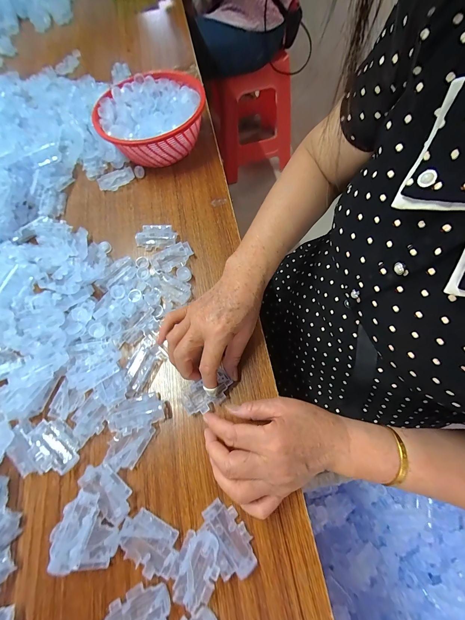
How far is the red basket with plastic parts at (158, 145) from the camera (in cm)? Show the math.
Edges: (91, 119), (201, 119)
True size: about 21.2 cm
Size in pixels = 201 - 91 = 110 px
Focal length: about 260 px
Distance = focal length * true size / size in pixels = 260 * 21.2 / 110 = 50.1 cm
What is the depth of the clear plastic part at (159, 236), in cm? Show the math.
Edges: (135, 238), (178, 236)
True size: about 7.3 cm
Size in pixels = sqrt((178 - 135)^2 + (238 - 236)^2) = 43 px
Distance = focal length * true size / size in pixels = 260 * 7.3 / 43 = 44.1 cm
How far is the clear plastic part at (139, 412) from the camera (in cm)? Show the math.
Edges: (108, 424), (163, 402)
True size: about 7.6 cm
Size in pixels = sqrt((163 - 108)^2 + (424 - 402)^2) = 59 px
Distance = focal length * true size / size in pixels = 260 * 7.6 / 59 = 33.5 cm
